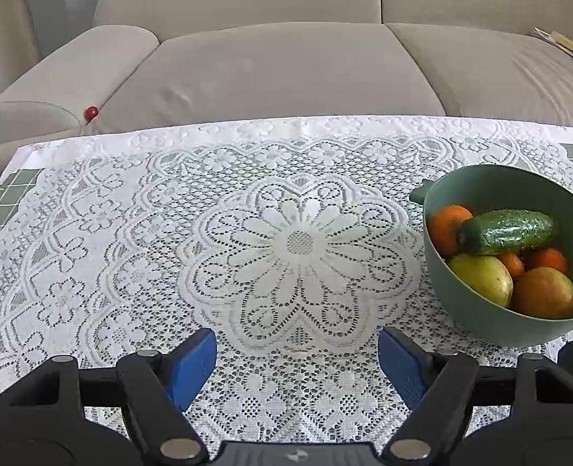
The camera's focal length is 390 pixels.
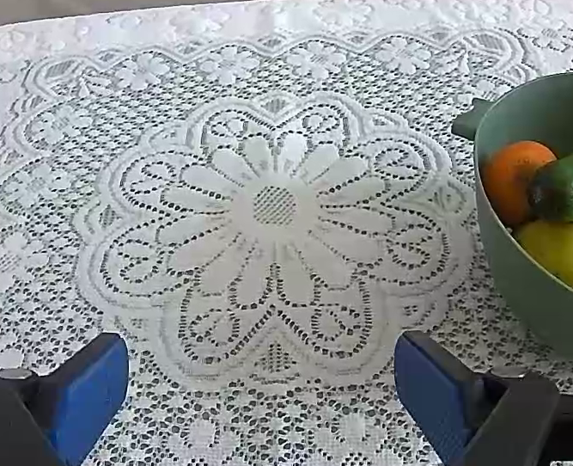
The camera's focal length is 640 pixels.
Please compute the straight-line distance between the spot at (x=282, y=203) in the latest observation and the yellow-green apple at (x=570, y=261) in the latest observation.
19.0 cm
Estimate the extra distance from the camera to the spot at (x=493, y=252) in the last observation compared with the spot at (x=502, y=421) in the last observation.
22.5 cm
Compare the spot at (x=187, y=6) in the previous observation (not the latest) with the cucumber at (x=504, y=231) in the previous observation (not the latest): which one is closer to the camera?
the cucumber at (x=504, y=231) in the previous observation (not the latest)
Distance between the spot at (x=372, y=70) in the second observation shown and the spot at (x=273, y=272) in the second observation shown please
22.5 cm
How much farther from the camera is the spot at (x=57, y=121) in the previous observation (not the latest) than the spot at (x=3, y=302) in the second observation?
36.1 cm
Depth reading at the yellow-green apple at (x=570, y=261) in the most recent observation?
30.2 cm
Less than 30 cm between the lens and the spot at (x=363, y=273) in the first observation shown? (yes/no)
no
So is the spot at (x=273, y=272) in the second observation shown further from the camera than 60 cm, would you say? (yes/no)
no
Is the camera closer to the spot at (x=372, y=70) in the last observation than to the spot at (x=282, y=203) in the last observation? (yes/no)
no
